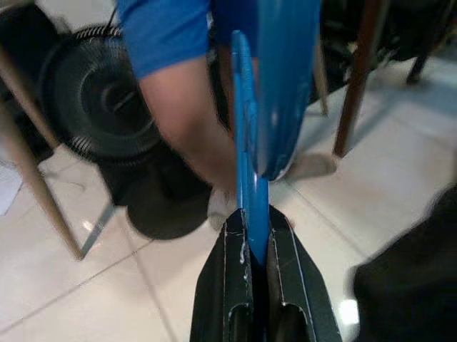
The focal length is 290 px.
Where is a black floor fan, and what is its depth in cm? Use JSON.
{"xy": [94, 107], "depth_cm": 63.5}
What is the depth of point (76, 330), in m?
0.768
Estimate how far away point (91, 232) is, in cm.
94.8
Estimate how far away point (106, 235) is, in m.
0.935
